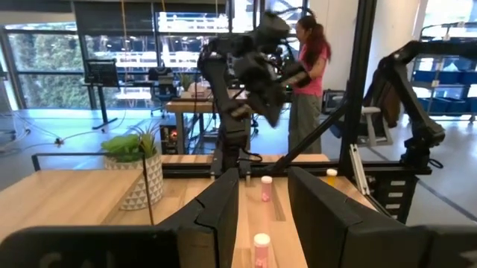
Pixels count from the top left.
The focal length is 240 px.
the white cap near column 261, row 238 separation from fingertips:
33cm
